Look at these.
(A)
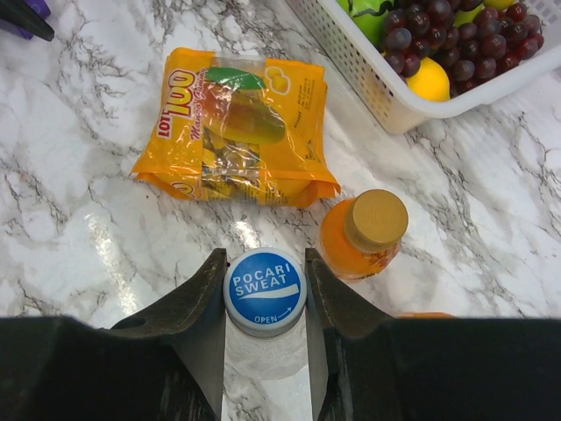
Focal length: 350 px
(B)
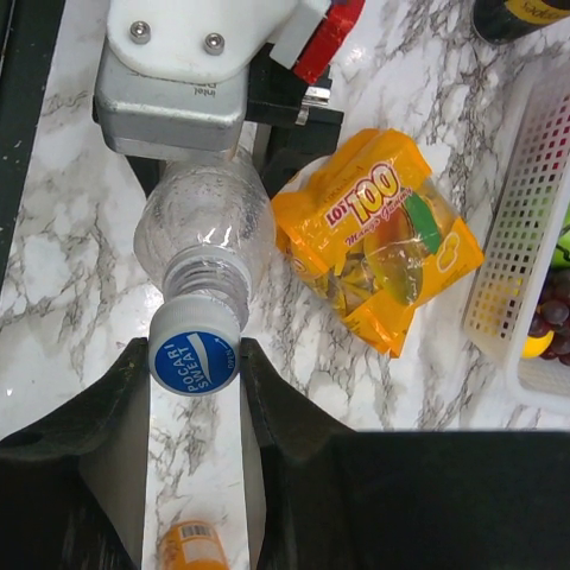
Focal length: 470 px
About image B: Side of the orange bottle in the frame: left.
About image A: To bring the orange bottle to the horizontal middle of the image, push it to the left.
